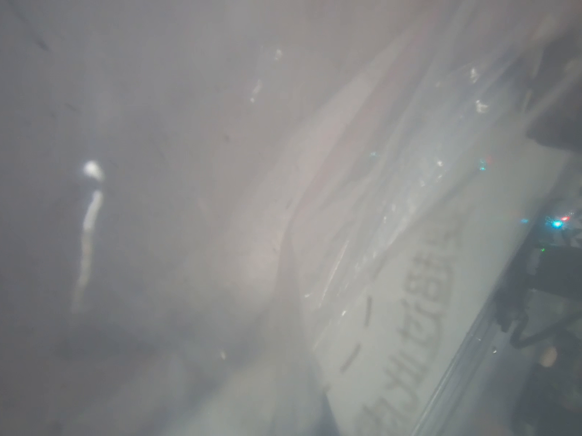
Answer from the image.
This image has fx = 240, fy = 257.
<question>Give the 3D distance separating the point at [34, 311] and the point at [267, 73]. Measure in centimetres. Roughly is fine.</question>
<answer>9 cm</answer>
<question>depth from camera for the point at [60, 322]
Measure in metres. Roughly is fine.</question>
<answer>0.06 m</answer>
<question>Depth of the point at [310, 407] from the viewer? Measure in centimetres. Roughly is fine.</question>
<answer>7 cm</answer>
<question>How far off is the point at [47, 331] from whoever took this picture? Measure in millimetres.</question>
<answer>61 mm</answer>
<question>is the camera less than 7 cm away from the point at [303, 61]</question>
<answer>No</answer>
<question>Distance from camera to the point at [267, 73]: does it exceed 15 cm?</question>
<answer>No</answer>
